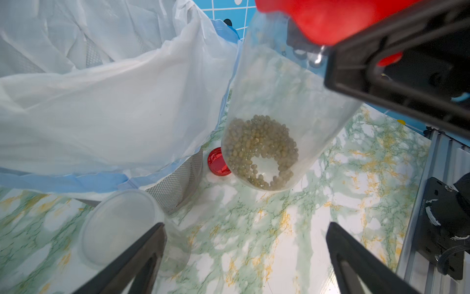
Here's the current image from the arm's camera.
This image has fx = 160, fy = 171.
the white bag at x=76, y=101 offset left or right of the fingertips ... 4 inches to the left
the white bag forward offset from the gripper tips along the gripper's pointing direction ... 1 inch
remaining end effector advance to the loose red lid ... 10 inches
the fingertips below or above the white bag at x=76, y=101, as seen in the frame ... below
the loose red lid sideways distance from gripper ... 2 inches to the left
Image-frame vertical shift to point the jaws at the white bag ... up
